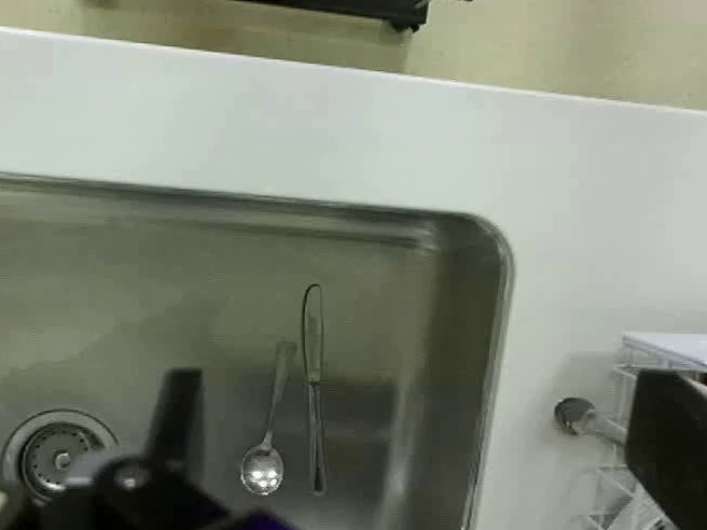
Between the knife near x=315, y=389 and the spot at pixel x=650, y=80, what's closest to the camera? The knife near x=315, y=389.
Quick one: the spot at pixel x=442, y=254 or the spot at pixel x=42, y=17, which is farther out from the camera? The spot at pixel x=42, y=17.
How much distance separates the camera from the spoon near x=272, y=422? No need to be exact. 78 cm.
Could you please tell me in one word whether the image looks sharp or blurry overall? Blurry
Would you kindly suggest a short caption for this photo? Cutlery in a metal sink
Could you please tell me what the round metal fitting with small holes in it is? It is the sink's drain strainer.
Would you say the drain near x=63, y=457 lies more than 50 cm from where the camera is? Yep.
